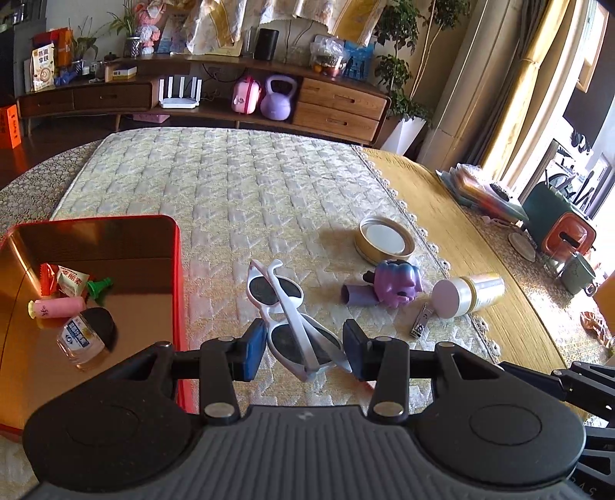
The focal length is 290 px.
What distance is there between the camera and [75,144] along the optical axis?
1192 millimetres

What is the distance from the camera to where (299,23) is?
1.34m

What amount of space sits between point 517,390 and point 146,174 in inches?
17.46

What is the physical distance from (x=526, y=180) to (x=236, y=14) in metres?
2.06

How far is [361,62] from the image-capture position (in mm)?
1512

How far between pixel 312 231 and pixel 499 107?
1671 millimetres

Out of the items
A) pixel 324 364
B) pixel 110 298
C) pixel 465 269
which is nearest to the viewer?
pixel 324 364

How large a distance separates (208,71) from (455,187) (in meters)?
1.68

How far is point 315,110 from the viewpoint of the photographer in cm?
146.1

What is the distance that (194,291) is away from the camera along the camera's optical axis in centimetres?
24.9

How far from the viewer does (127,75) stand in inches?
46.19

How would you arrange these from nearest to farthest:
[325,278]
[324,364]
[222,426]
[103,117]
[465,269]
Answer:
[222,426] < [324,364] < [325,278] < [465,269] < [103,117]

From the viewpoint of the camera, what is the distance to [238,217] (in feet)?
1.11

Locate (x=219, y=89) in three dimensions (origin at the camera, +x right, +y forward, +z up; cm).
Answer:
(-54.4, 157.2, 106.9)

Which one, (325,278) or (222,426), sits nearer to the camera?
(222,426)

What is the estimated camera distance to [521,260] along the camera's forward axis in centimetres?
46.8

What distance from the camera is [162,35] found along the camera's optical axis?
1.23m

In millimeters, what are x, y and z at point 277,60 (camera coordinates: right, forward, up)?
(-168, 1507, 1233)

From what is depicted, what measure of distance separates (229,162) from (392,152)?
5.024 feet

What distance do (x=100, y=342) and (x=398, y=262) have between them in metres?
0.28

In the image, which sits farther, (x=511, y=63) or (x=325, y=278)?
(x=511, y=63)

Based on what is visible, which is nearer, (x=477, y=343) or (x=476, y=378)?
(x=476, y=378)

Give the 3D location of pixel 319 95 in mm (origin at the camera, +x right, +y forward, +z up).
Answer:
(86, 1402, 879)
